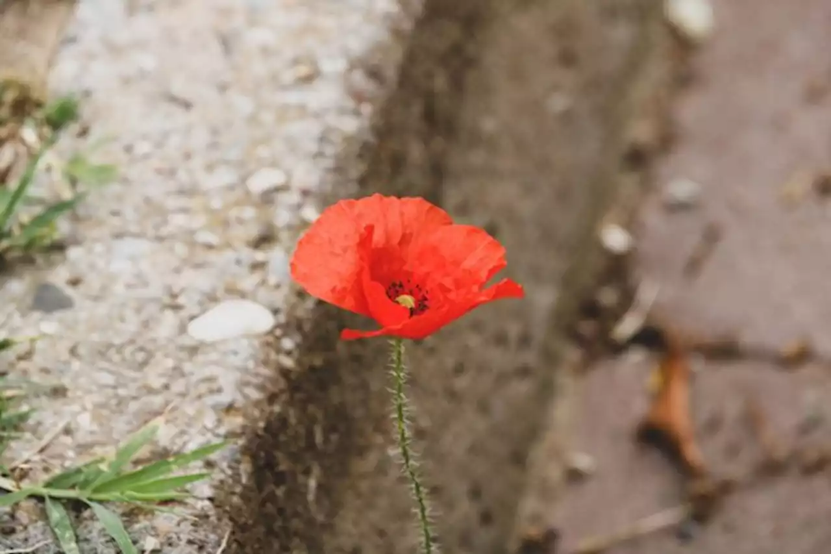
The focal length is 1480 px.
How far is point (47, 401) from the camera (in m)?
0.433
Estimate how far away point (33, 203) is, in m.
0.477
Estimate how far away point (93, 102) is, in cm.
50.7
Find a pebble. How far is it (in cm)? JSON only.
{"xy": [231, 321], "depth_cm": 45.2}
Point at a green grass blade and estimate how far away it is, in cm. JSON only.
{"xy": [157, 469], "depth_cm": 41.1}
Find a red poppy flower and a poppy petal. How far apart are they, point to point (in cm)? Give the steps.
Red poppy flower: at (399, 264), depth ~ 37.9 cm
Poppy petal: at (441, 315), depth ~ 35.0 cm
Gap in the image plane ~ 1.6 cm
Depth gap = 37.9 - 35.0 = 2.9 cm
Distance = sqrt(gap in the image plane**2 + depth gap**2) = sqrt(1.6**2 + 2.9**2) = 3.3 cm
